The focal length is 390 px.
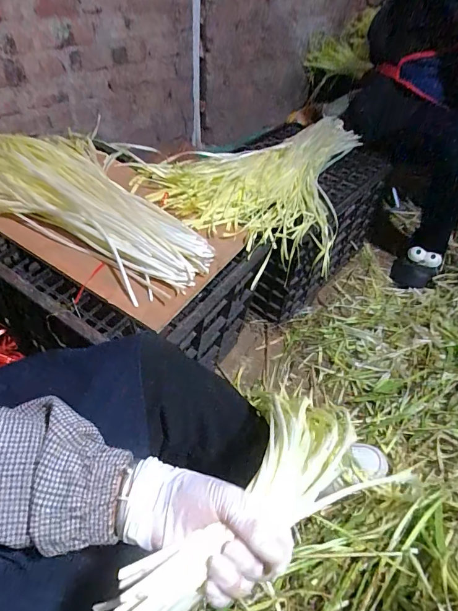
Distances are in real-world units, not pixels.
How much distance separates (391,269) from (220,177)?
625 millimetres

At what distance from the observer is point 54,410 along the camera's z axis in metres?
0.336

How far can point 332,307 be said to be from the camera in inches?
40.19

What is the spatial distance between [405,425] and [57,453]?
69.5 cm

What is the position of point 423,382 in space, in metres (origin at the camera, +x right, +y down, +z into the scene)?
(0.415, 0.164, 0.824)

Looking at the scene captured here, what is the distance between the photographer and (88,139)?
2.577ft

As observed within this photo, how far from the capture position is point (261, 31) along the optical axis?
140.0cm

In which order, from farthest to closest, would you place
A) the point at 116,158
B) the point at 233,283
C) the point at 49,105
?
1. the point at 49,105
2. the point at 116,158
3. the point at 233,283

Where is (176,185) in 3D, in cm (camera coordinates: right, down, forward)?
(-10.4, -23.5, 75.7)

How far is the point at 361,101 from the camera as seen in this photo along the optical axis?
1.175 meters

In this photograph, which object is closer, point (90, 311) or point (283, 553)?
point (283, 553)

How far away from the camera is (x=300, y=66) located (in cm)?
181.8

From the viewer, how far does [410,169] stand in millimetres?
1311

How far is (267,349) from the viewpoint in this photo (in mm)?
917

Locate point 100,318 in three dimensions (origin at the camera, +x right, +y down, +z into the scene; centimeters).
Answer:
(-19.0, 1.9, 57.2)

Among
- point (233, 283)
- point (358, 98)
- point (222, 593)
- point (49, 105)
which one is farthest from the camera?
point (358, 98)

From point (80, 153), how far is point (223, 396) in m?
0.539

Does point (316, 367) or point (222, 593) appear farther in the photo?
point (316, 367)

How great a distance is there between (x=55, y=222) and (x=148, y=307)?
21.9cm

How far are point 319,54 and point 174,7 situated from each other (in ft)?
3.340

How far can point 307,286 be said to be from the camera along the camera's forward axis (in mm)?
989

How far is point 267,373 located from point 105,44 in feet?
3.139

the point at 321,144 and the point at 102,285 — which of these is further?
the point at 321,144
